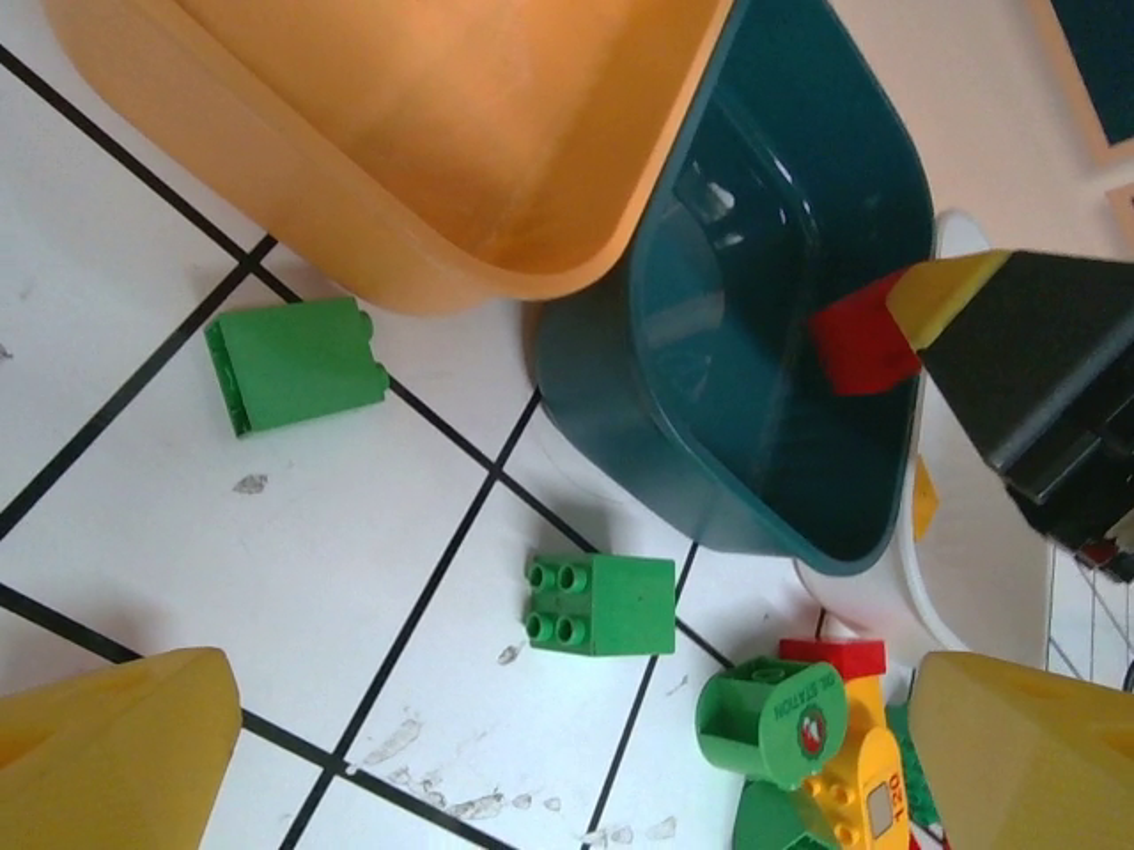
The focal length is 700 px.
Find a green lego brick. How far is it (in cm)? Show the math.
Location: (293, 362)
Edges: (219, 378), (367, 342)
Size in pixels = √((367 − 219)² + (378 − 342)²) = 152 px
Actual size ≈ 4.0 cm
Distance from the camera = focal length × actual size / size in pixels = 700 × 4.0 / 152 = 18.4 cm
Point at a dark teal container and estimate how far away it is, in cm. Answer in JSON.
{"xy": [679, 370], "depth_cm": 30.7}
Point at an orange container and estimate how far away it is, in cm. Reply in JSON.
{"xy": [454, 154], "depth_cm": 24.5}
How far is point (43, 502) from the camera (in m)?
0.159
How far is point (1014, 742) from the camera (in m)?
0.074
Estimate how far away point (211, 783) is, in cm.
8.9
